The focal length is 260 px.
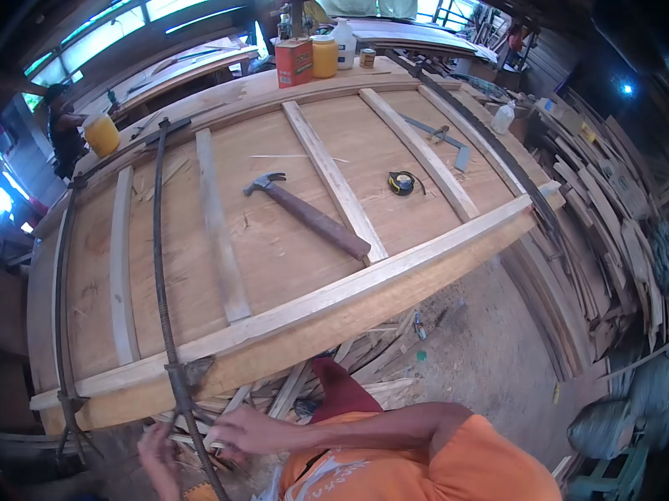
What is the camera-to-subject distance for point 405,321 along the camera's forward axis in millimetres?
1575

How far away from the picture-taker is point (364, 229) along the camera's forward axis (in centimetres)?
53.8

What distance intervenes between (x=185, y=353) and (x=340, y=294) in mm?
314

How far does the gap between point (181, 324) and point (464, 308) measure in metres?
1.738

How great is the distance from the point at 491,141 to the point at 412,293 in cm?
65.7

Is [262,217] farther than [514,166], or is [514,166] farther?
[514,166]

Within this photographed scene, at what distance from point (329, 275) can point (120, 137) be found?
1.320 metres

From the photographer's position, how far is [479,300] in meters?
1.667

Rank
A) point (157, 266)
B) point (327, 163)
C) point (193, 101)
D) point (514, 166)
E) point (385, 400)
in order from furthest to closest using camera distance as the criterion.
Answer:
point (385, 400), point (193, 101), point (514, 166), point (327, 163), point (157, 266)

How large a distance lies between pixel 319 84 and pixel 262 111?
248 millimetres

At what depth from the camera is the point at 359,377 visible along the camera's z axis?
140.2cm

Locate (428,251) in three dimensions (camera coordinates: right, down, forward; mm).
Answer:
(199, 0, 521)

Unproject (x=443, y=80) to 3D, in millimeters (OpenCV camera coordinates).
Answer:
(595, -941, 1089)

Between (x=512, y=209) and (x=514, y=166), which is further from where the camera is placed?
(x=514, y=166)

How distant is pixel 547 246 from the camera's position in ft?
4.940

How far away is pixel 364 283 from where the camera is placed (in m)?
0.479

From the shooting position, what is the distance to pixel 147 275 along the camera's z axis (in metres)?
0.484

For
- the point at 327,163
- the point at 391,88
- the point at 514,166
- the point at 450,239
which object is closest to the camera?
the point at 450,239

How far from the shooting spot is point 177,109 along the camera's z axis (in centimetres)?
96.6

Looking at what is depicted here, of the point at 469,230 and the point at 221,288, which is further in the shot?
the point at 469,230

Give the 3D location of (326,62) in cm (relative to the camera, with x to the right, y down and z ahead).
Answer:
(-3.1, -93.5, 102.4)

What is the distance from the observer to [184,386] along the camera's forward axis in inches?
13.48

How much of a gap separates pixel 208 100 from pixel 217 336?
1.125 m
